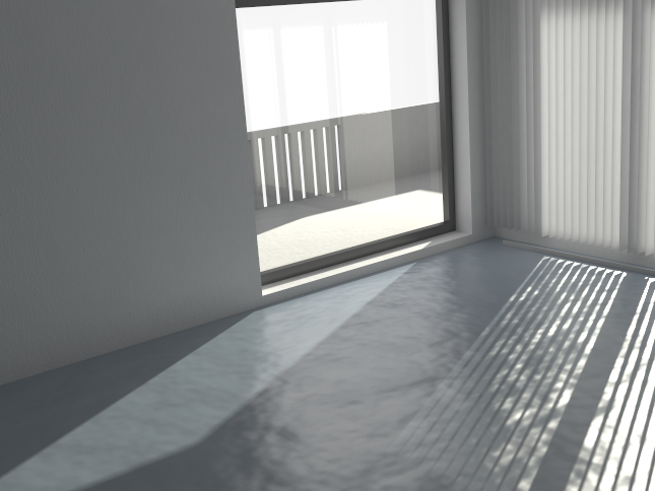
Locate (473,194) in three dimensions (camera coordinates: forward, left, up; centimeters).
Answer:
(1051, -171, 60)

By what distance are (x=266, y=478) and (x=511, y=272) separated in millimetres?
4588

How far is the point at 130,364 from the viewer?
7600 millimetres

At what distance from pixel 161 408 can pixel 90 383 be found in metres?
0.88

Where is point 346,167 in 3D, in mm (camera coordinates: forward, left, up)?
(9689, -208, 835)

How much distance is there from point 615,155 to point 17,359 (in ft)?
19.8

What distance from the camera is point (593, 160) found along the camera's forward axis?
370 inches

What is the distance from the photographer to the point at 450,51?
1026cm

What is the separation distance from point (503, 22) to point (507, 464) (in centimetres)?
591

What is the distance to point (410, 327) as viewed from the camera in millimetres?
7995

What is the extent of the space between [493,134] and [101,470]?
6.22m

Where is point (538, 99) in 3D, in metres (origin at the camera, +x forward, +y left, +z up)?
(9.77, -2.29, 1.58)

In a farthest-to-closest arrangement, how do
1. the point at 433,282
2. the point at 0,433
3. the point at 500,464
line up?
the point at 433,282, the point at 0,433, the point at 500,464

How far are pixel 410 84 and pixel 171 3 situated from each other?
325 cm

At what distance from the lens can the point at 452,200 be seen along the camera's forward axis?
1067 centimetres

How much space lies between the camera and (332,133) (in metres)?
9.50

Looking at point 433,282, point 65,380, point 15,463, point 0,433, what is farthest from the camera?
point 433,282

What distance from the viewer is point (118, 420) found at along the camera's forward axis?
6546 mm

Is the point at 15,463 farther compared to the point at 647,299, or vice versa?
the point at 647,299

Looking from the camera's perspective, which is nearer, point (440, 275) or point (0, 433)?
point (0, 433)

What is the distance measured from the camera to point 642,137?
8843mm

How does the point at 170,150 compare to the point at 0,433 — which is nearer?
the point at 0,433

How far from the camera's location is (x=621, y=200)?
30.0ft
